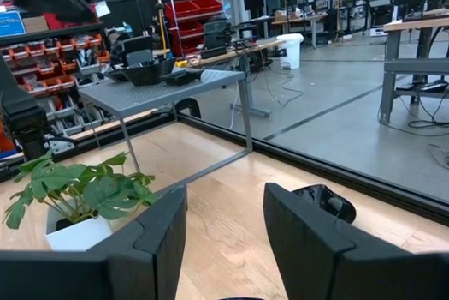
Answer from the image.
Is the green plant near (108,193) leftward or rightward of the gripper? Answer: Left, no doubt.
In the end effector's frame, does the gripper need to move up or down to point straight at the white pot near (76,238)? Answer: To aim directly at the white pot near (76,238), the end effector must shift, in its own frame, down.
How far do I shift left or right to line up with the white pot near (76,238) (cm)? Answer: It comes to 15 centimeters to the left.
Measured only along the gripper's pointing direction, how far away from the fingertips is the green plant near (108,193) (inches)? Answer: Estimated 7 inches.
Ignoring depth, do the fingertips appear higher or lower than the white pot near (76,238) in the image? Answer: The fingertips are higher in the image.
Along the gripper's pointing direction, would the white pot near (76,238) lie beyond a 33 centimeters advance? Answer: No.
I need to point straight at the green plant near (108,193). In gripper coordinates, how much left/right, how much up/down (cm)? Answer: Go 11 centimeters to the left and 10 centimeters down.
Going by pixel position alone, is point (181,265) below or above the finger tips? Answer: Point (181,265) appears below the finger tips in the image.
